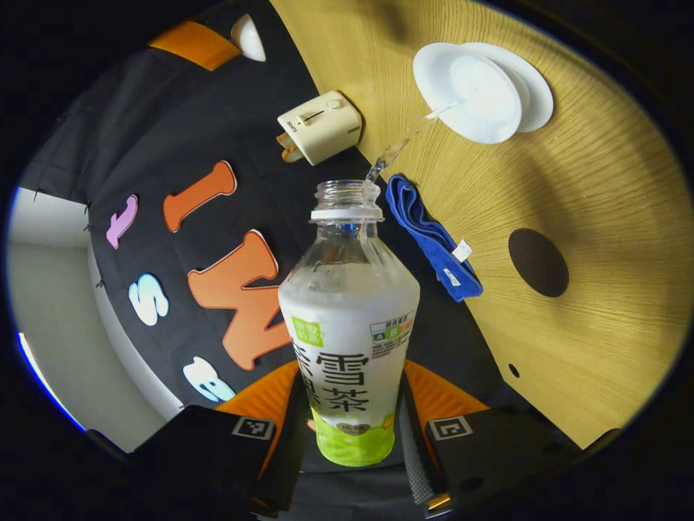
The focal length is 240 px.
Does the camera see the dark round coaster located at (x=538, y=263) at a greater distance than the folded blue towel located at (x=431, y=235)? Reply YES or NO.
NO
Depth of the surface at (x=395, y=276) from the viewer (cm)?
8.6 cm, roughly.
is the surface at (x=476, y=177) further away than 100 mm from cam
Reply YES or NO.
YES
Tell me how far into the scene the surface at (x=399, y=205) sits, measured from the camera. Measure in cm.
Around 43.6 cm.
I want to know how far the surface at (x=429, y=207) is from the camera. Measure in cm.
Around 41.1 cm.
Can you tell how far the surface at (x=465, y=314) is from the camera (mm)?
It's 527 mm away.
